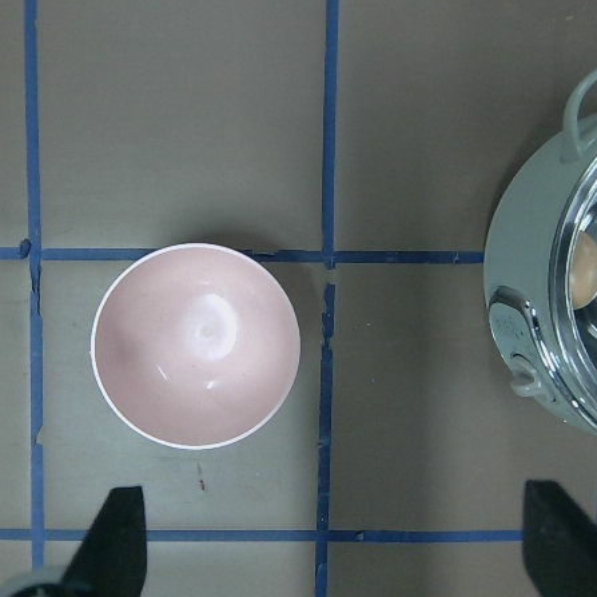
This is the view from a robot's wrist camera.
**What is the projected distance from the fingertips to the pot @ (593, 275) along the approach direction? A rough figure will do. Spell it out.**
twenty-eight centimetres

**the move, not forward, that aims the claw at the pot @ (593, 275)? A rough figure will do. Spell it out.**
right by twenty-one centimetres / up by three centimetres

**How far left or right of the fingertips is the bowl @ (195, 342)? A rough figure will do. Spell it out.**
left by eight centimetres

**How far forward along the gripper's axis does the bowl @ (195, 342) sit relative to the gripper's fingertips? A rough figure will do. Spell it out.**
thirty-four centimetres

